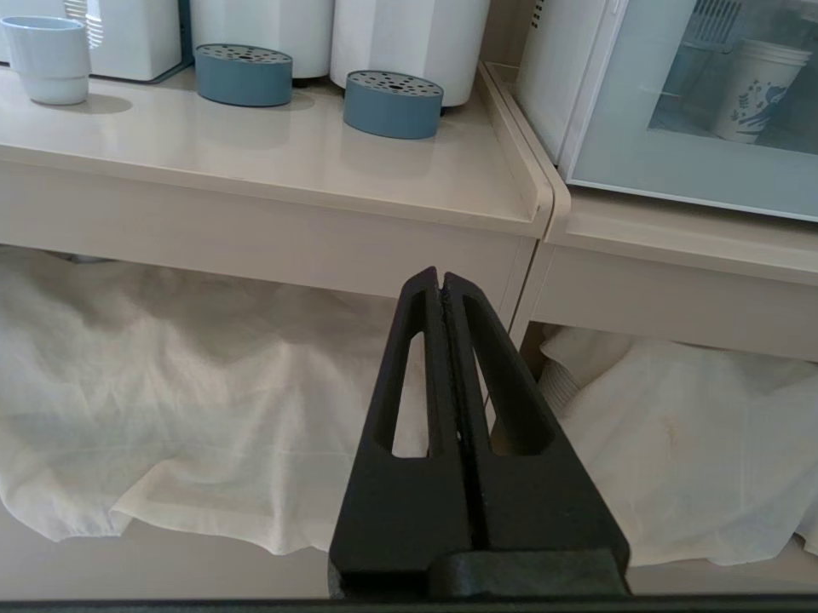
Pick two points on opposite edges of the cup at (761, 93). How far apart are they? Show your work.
Actual span ≈ 6.3 cm
Edges: (730, 78), (779, 102)
Apparent span = √((779 - 730)² + (102 - 78)²) = 55 px
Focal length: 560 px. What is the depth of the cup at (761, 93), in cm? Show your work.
Distance from the camera = focal length × actual span / apparent span = 560 × 6.3 / 55 = 64.1 cm
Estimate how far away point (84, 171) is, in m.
0.490
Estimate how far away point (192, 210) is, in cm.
51.1
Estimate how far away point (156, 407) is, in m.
0.775
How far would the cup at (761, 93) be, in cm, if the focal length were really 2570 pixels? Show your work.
Distance from the camera = focal length × actual span / apparent span = 2570 × 6.3 / 55 = 294.4 cm
